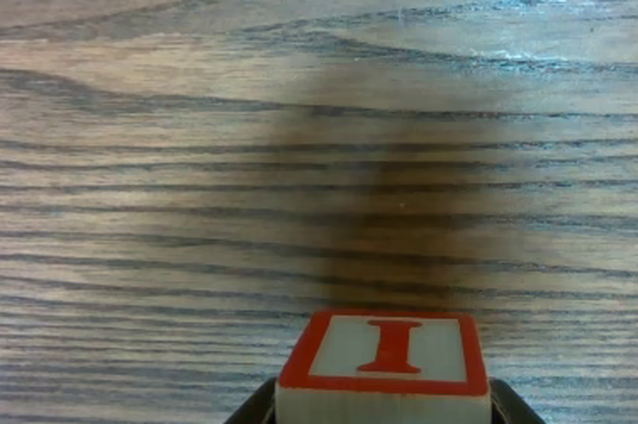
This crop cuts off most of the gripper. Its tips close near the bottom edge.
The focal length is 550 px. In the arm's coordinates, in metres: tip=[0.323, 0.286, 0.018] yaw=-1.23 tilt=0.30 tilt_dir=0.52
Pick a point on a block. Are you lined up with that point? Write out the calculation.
Block: at (382, 389)
Going straight down, the gripper lands at: (382, 410)
Offset right in the picture ≈ 0.002 m
Offset up in the picture ≈ 0.011 m
Picture right, in the arm's axes = (cos(yaw), sin(yaw)) = (cos(-1.23), sin(-1.23)) = (0.334, -0.942)
Picture up, in the arm's axes = (-sin(yaw), cos(yaw)) = (0.942, 0.334)
Move = offset right · picture right + offset up · picture up = 0.002 · (0.334, -0.942) + 0.011 · (0.942, 0.334) = (0.011, 0.002) m
New position = tip + move = (0.323, 0.286) + (0.011, 0.002) = (0.334, 0.288) m
Distance to move = √(0.011² + 0.002²) = 0.011 m
Lined up (within 0.02 m)? 0.011 < 0.02, so yes
